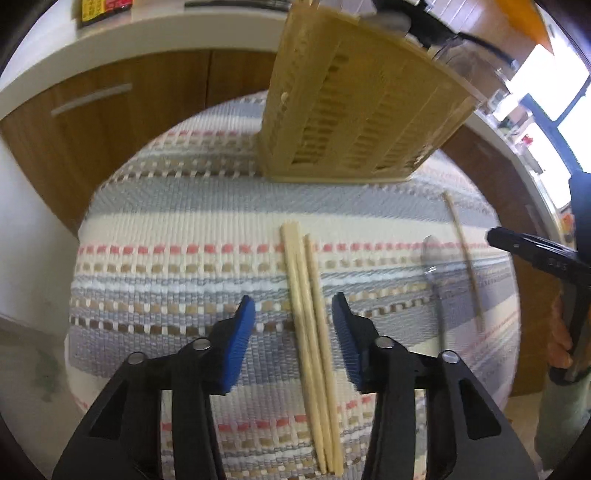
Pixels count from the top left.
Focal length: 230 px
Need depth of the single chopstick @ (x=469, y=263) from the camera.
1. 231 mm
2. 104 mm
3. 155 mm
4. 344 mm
1
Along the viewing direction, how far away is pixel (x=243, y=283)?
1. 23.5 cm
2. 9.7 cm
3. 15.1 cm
3
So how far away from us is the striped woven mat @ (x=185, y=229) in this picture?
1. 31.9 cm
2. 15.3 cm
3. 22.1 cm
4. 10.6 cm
2
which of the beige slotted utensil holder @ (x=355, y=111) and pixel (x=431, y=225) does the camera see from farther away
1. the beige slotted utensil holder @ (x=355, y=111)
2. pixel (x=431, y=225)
2
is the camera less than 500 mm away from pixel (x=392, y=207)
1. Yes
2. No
1
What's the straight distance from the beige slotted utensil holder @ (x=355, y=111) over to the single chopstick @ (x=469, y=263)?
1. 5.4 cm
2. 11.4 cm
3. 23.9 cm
3
